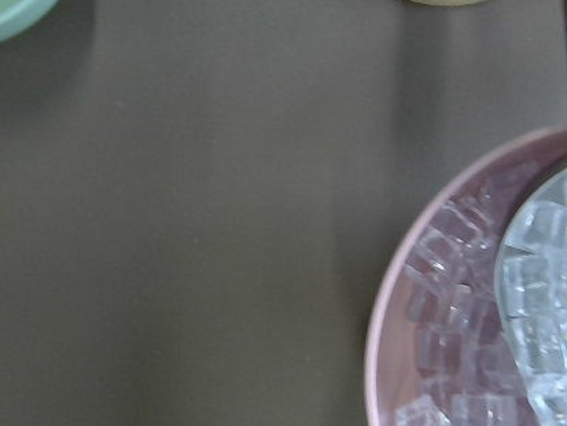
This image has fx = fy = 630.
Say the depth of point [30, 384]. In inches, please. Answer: 12.5 in.
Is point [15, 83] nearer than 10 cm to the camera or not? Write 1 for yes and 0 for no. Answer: 0
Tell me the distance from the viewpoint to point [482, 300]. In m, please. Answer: 0.285 m.
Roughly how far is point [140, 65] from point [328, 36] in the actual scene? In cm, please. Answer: 9.8 cm.
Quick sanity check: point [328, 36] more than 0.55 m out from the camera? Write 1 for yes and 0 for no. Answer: 0
